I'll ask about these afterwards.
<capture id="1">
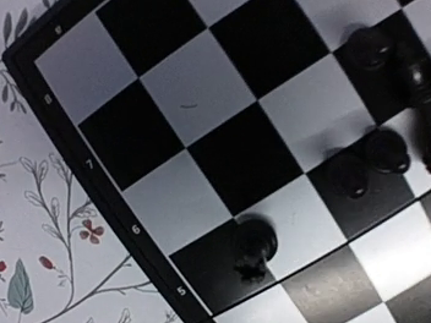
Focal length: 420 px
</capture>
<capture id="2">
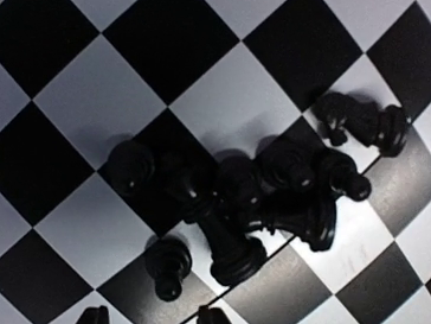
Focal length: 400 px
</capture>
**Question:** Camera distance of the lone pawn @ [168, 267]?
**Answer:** Approximately 12.7 centimetres.

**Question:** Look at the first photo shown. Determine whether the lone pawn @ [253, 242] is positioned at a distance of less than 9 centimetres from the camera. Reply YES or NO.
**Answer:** NO.

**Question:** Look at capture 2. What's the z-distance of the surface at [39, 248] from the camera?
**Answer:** Approximately 13.1 centimetres.

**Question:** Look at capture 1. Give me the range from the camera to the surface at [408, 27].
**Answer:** Approximately 13.4 centimetres.

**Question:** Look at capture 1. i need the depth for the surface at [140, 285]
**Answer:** Approximately 18.7 centimetres.

